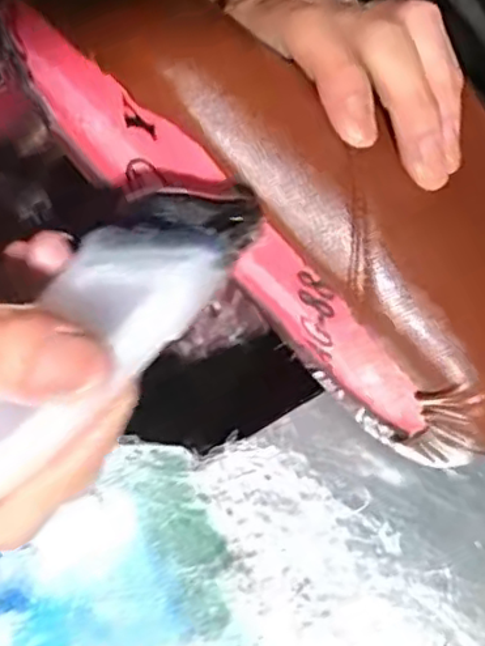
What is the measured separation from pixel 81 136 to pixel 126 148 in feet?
0.089

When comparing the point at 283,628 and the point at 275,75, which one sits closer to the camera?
the point at 275,75

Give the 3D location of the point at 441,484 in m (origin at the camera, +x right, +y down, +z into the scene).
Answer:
(0.088, 0.072, 0.323)

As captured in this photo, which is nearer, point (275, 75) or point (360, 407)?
point (275, 75)

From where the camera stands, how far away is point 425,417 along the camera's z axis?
0.891 ft

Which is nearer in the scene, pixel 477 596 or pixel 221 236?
pixel 221 236

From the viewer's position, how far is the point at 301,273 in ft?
0.851

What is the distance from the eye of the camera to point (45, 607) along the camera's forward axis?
0.934 feet

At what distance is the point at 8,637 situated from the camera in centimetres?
28.1

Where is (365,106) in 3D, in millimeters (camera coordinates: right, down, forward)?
(41, -71, 247)

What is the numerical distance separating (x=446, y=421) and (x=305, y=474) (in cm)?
7.7

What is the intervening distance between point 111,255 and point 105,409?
0.048 m

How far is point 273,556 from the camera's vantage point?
0.308 m

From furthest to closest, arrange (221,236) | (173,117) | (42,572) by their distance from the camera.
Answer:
(42,572), (173,117), (221,236)

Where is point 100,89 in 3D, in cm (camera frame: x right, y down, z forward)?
(-4.9, -7.9, 25.1)

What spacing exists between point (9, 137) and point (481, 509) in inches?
13.23

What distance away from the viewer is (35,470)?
0.188 m

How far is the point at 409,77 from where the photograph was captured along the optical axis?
0.262 metres

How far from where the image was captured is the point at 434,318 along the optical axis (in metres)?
0.251

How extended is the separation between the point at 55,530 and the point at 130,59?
18.3cm

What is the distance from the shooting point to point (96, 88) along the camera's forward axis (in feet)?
0.826

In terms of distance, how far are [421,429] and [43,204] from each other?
276 mm

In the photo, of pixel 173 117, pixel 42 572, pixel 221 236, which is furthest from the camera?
pixel 42 572
